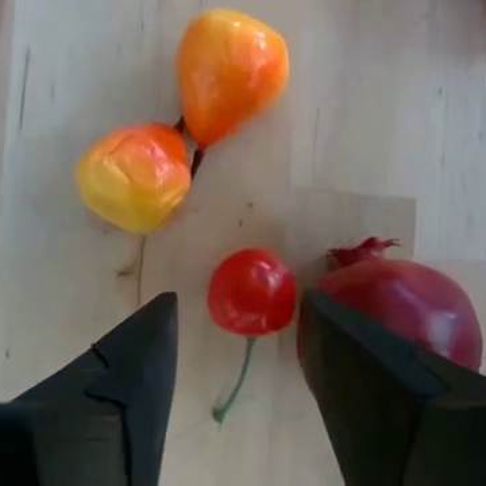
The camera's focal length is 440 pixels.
**Reading the objects left to right like words in a sentence, does the dark red round fruit at <401, 309> come after or before the red cherry at <251, 292>?
A: before B: after**
B

**From the camera's view, which side of the red cherry at <251, 292> faces away from the dark red round fruit at <401, 309>, right or left, so a sideways reach there won't hit the dark red round fruit at <401, 309>?
A: right B: left**
B

